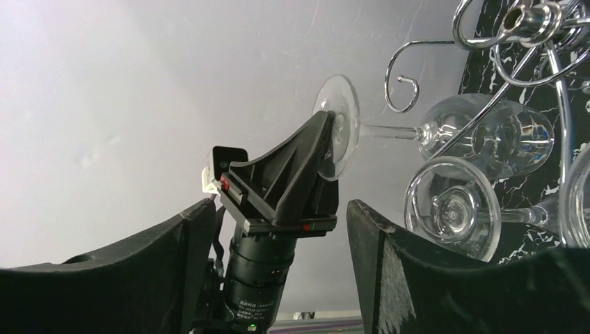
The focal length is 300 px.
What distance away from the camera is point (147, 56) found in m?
0.517

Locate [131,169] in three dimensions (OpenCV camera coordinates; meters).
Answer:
(-0.317, -0.001, 0.577)

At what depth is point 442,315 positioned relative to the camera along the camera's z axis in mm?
59

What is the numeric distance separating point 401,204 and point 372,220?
649 millimetres

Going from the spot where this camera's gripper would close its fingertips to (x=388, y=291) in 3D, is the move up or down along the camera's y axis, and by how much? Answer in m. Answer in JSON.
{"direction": "down", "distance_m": 0.018}

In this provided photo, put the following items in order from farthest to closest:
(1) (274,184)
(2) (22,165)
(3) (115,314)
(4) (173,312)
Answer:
1. (2) (22,165)
2. (1) (274,184)
3. (4) (173,312)
4. (3) (115,314)

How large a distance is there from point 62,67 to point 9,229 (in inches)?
13.24

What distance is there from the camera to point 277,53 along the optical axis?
1.811 ft

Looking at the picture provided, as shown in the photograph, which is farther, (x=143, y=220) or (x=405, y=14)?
(x=143, y=220)

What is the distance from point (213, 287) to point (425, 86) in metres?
0.574

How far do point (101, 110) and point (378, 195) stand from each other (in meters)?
0.584

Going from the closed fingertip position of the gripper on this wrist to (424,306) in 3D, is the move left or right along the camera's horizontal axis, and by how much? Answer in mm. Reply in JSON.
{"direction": "right", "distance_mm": 35}

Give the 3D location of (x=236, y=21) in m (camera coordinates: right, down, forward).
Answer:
(-0.103, -0.258, 0.522)

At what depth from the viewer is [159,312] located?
0.285ft

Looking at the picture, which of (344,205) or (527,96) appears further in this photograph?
(344,205)

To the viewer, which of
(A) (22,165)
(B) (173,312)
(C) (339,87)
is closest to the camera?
(B) (173,312)

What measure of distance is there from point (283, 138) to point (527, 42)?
0.485m

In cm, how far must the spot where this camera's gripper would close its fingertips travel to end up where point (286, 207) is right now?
6.4

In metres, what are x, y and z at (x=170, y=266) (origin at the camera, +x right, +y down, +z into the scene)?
(-0.039, 0.030, 0.094)

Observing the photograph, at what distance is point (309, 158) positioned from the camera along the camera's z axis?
0.682 feet

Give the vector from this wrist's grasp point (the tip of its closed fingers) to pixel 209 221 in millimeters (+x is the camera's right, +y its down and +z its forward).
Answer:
(-32, 6, -10)

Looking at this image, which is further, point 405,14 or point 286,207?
point 405,14

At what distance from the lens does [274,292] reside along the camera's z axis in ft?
0.870

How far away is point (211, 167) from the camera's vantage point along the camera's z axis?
1.012ft

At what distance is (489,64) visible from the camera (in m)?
0.553

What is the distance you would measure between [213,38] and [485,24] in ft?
1.666

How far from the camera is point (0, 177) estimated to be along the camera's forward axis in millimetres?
540
